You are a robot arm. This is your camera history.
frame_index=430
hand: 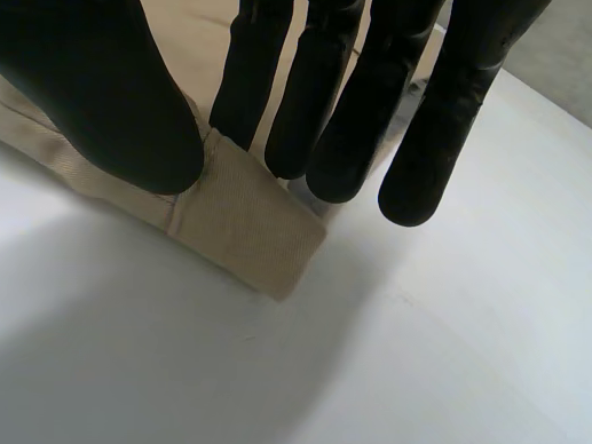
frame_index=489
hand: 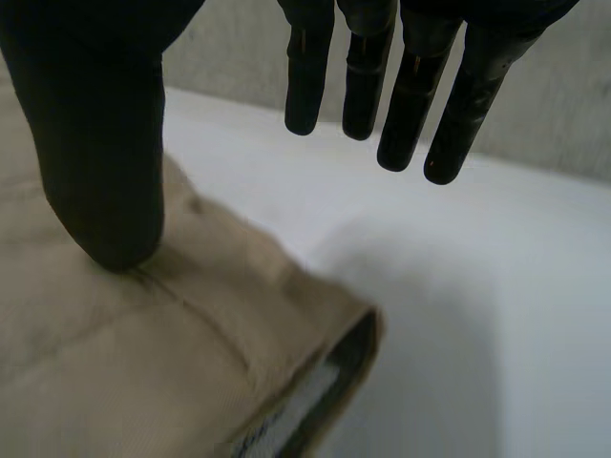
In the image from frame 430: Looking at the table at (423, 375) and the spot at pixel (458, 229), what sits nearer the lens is the table at (423, 375).
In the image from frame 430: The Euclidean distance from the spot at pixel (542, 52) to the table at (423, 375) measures 51.3 cm.
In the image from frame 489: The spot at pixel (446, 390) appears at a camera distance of 22.2 cm.
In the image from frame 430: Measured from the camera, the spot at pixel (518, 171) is 41.6 cm away.
